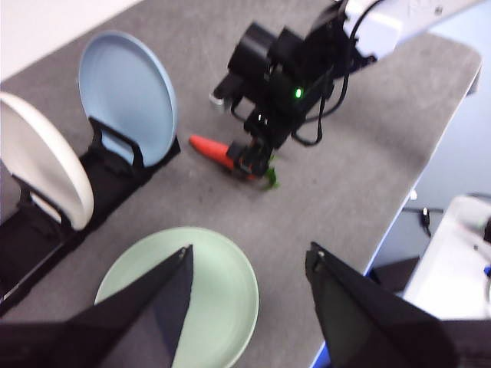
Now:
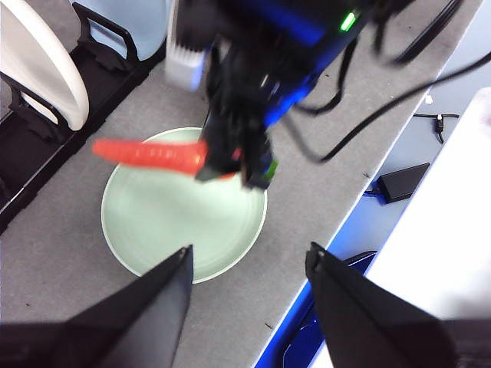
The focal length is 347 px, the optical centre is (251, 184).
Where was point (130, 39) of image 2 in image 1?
[137, 148]
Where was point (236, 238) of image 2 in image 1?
[227, 343]
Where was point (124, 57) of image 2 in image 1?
[131, 163]
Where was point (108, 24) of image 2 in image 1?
[119, 135]
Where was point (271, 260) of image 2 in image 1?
[262, 367]
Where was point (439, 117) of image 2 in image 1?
[424, 212]
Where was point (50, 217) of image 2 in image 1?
[40, 316]
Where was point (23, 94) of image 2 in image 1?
[31, 194]
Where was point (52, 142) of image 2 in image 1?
[53, 239]
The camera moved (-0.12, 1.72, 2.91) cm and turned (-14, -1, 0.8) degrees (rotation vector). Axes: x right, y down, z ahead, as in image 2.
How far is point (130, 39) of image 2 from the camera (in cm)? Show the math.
Match in image 1: (137, 148)
Lens distortion: small
With the camera's turn undone = (137, 148) rotated by (14, 1, -0.8) degrees = (136, 60)
Shift in y = 60 - 39 = 21 px
Pixels from centre = 60 - 184 = -124 px
Depth = (focal length · move down - pixels from centre · move ahead) / shift = (347 · 1.72 - (-124) · 2.91) / 21 = (596.84 - (-360.84)) / 21 = 957.68 / 21 = 45.6 cm
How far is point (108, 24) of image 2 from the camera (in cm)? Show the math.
Match in image 1: (119, 135)
Lens distortion: small
With the camera's turn undone = (119, 135) rotated by (14, 1, -0.8) degrees = (116, 46)
Shift in y = 46 - 24 = 22 px
Pixels from centre = 46 - 184 = -138 px
Depth = (focal length · move down - pixels from centre · move ahead) / shift = (347 · 1.72 - (-138) · 2.91) / 22 = (596.84 - (-401.58)) / 22 = 998.42 / 22 = 45.4 cm
